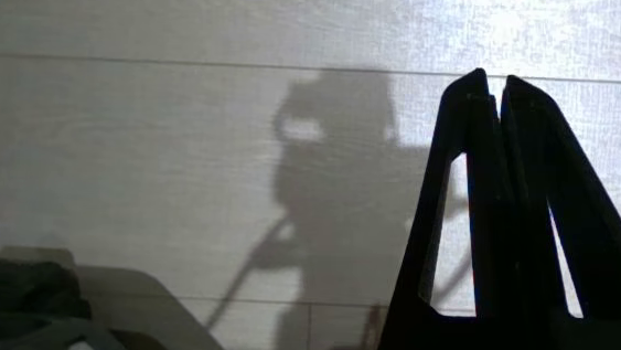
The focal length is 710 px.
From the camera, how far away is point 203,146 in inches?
23.75

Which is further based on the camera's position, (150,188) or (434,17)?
(150,188)

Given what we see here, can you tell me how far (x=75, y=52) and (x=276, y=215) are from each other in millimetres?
212

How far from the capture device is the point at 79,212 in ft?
2.05

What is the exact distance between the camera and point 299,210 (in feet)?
1.94

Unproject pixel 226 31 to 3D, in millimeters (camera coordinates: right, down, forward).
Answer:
(-67, -118, 593)

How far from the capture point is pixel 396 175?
575mm

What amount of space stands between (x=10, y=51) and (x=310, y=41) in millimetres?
247

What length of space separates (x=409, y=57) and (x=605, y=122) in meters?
0.17

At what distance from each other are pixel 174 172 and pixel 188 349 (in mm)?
145

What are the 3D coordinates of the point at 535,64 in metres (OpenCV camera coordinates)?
(0.179, -0.088, 0.546)

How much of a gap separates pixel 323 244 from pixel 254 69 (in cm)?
15.4

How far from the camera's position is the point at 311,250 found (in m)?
0.59

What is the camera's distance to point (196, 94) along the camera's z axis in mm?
601

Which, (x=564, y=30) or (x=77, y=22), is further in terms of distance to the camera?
(x=77, y=22)

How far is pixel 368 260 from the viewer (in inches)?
23.00

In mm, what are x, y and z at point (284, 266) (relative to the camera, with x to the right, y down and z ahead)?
(-20, 74, 598)

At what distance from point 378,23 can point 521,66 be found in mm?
121

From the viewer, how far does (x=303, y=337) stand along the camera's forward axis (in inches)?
23.57

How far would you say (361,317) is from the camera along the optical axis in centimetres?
58.8

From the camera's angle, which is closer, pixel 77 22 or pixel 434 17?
pixel 434 17
